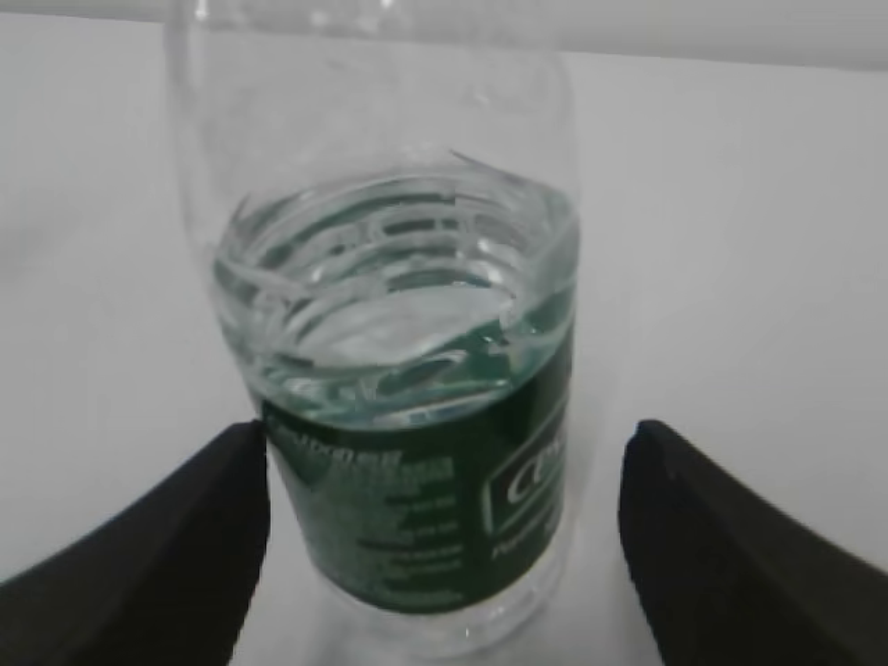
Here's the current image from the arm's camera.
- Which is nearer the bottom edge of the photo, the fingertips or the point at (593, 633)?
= the point at (593, 633)
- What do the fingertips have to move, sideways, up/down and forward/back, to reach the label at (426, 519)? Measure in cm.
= left by 0.3 / down by 0.5 / back by 1.1
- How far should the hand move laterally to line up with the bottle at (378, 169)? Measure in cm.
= left by 2.6
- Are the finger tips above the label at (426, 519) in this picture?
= yes
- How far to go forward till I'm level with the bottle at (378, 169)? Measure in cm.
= 22.4
